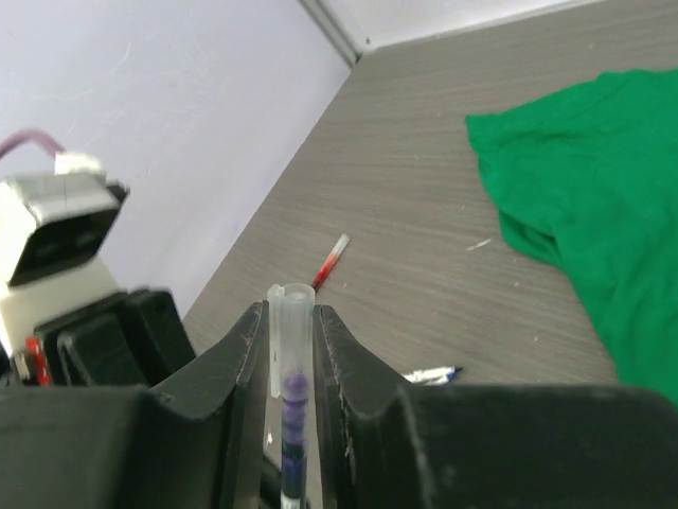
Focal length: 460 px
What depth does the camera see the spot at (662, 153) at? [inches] 14.5 in
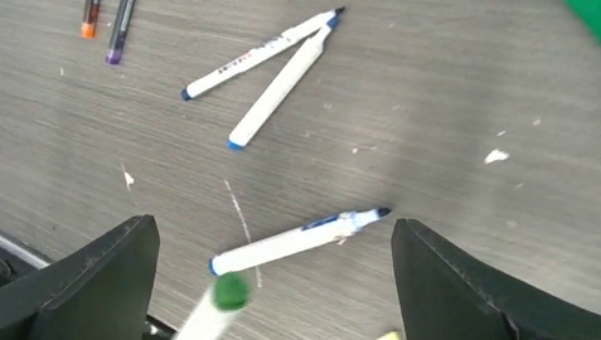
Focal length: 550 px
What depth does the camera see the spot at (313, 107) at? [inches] 13.8 in
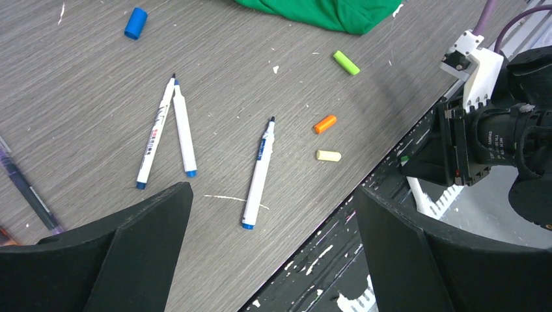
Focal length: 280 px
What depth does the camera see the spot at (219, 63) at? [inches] 13.5 in
